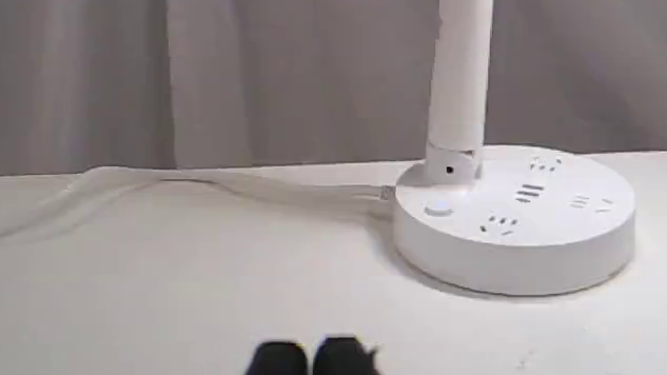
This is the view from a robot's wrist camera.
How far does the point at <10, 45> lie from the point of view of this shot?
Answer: It's roughly 1.451 meters from the lens.
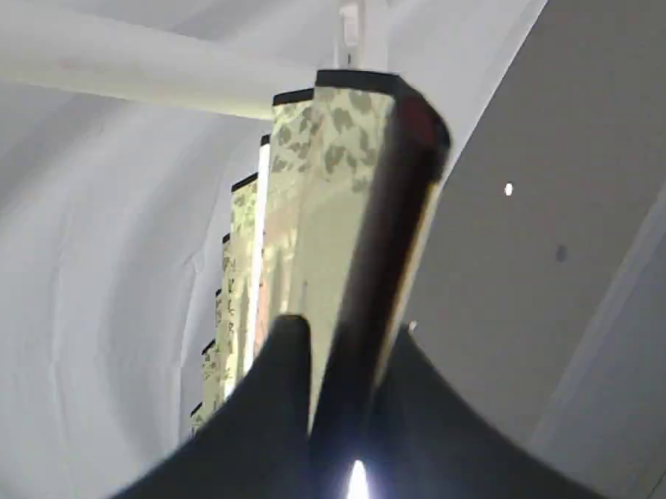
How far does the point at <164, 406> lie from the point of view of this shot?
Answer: It's roughly 1.628 meters from the lens.
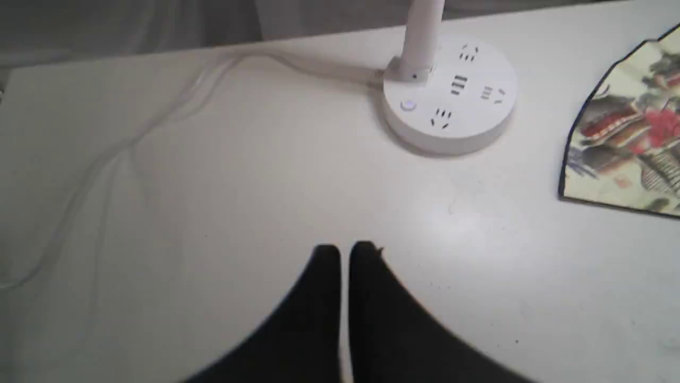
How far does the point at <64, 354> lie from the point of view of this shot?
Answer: It's roughly 0.447 meters from the lens.
